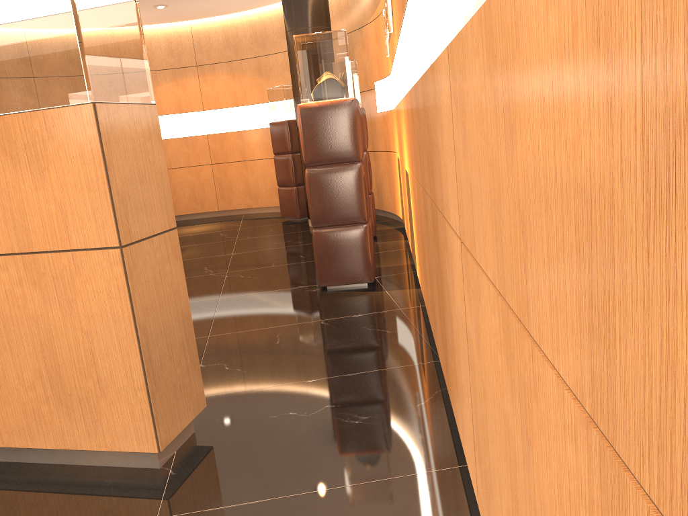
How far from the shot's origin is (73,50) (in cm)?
204

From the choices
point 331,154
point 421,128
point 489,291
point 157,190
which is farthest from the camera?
point 331,154

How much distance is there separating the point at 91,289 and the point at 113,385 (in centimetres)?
39

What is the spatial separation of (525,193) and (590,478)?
0.38 m

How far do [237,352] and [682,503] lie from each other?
11.1 ft

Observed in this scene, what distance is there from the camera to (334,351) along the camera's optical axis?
139 inches

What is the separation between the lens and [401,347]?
137 inches

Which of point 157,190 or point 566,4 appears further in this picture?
point 157,190

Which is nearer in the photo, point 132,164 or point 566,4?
point 566,4

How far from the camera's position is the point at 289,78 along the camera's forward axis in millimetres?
9634

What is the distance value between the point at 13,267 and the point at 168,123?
8547mm

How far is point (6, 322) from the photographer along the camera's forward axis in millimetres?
2377

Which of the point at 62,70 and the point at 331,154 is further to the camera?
the point at 331,154

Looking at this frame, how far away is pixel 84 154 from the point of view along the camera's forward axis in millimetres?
2119

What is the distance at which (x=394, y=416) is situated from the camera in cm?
265

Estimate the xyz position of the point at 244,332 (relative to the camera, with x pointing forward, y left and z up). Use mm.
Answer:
(4050, 674, -505)

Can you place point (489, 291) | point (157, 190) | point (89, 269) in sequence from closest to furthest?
point (489, 291)
point (89, 269)
point (157, 190)

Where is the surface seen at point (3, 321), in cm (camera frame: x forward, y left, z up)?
(238, 136, -25)

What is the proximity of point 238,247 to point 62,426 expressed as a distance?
4970mm

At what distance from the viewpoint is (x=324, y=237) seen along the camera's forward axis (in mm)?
4776

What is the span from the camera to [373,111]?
8.19 meters

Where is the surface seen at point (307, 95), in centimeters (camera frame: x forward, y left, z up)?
(458, 28, 125)

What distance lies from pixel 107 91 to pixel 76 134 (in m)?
0.19
